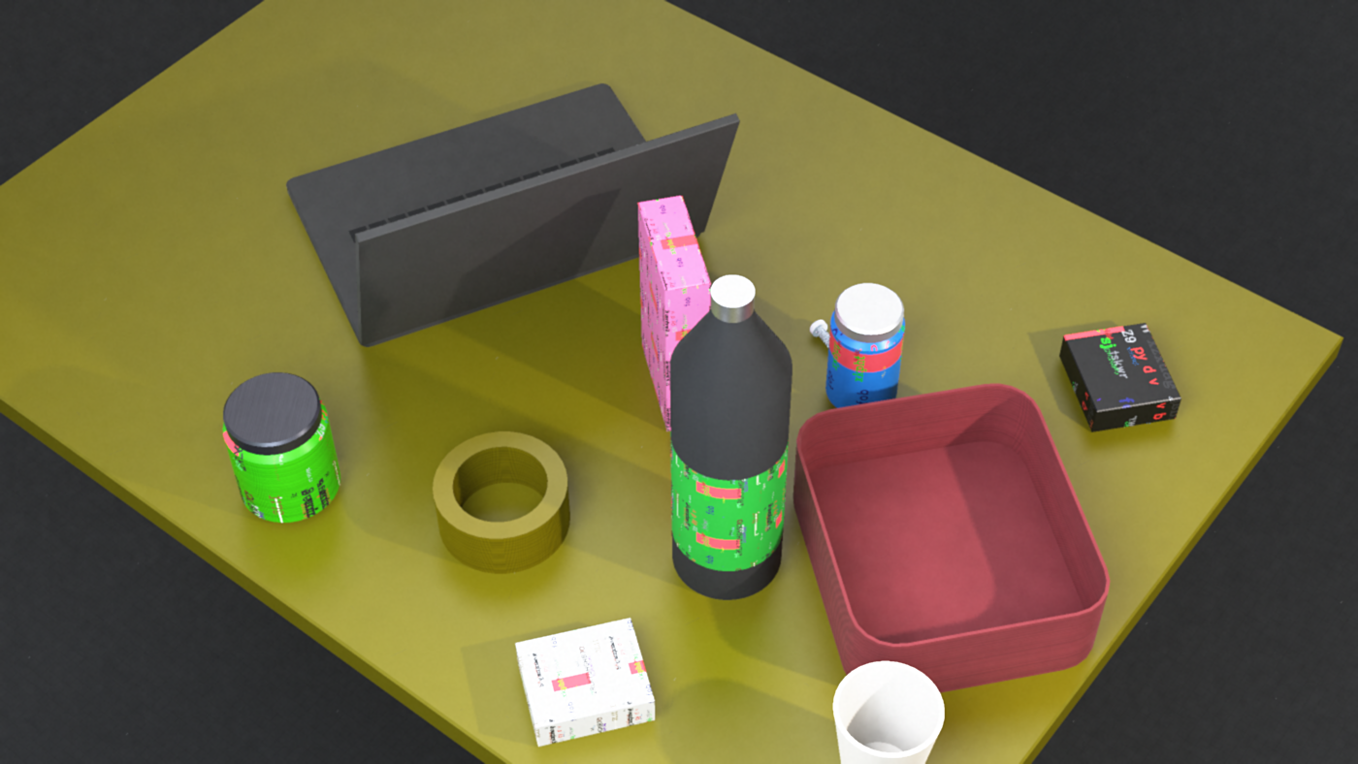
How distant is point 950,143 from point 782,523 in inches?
20.78

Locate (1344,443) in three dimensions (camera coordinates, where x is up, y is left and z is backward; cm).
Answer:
(-7.5, -81.5, -244.5)

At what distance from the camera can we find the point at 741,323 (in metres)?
1.37

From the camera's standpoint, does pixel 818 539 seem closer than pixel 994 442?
Yes

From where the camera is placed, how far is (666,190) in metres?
1.71

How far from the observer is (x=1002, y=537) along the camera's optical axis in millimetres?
1612

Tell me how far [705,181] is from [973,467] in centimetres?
33.7

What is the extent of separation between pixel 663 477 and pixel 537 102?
48.0 centimetres

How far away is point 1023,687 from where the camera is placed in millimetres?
1525

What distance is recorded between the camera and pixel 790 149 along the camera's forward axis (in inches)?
75.27

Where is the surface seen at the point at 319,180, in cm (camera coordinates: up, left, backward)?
(18.8, 33.6, -187.0)

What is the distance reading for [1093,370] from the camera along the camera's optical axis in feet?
5.55

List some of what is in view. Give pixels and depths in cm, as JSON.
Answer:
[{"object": "bolt", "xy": [821, 331], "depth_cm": 174.7}]

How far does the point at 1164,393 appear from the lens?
1676 mm

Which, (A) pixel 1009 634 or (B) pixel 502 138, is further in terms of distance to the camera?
(B) pixel 502 138

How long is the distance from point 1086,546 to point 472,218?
548mm

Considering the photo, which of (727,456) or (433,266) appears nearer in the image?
(727,456)

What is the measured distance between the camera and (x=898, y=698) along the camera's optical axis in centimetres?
145.2
